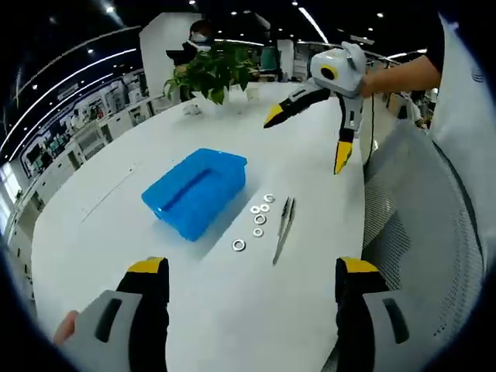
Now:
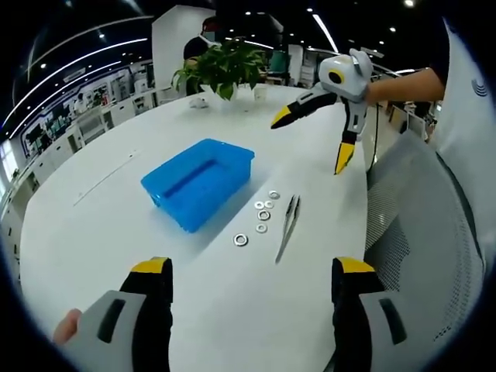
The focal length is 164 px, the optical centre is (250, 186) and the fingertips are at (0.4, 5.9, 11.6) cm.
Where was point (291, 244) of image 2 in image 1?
[287, 246]
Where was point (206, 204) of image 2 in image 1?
[203, 212]
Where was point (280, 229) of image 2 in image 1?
[276, 232]
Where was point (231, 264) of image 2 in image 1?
[230, 269]
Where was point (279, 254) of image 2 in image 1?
[276, 256]
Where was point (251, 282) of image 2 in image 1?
[249, 286]
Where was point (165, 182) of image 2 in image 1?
[164, 195]
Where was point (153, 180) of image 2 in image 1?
[152, 194]
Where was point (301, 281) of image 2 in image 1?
[298, 283]
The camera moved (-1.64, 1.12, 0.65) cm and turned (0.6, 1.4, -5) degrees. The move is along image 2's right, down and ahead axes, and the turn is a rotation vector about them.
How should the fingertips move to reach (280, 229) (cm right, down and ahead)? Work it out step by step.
Same point in image 1: (276, 232)
Lens distortion: too large to triangulate
Depth by eye ≈ 22.7 cm
Right of the camera ≈ 4.4 cm
Down from the camera ≈ 6.2 cm
Offset = (right, down, depth) − fingertips = (4.4, 6.2, 22.7) − (0.4, 5.9, 11.6) = (4.0, 0.3, 11.1) cm
Is that point where the fingertips would close? no
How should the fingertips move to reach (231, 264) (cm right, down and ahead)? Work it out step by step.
Same point in image 1: (230, 269)
Lens distortion: small
With the camera's turn undone = (230, 269) rotated by (-0.6, -1.4, 5) degrees = (218, 269)
Disparity in x = 218 − 231 = -13 px
Pixels from centre = 218 − 250 = -32 px
Depth = (focal length × move right − pixels from centre × move ahead) ÷ disparity = (164 × (-1.64) − (-32) × 0.65) ÷ (-13) = (-268.96 − (-20.8)) ÷ (-13) = -248.16 ÷ (-13) = 19.1 cm
Right of the camera ≈ -2.5 cm
Down from the camera ≈ 9.9 cm
Offset = (right, down, depth) − fingertips = (-2.5, 9.9, 19.1) − (0.4, 5.9, 11.6) = (-2.9, 4.0, 7.5) cm
Is that point where the fingertips would close? no
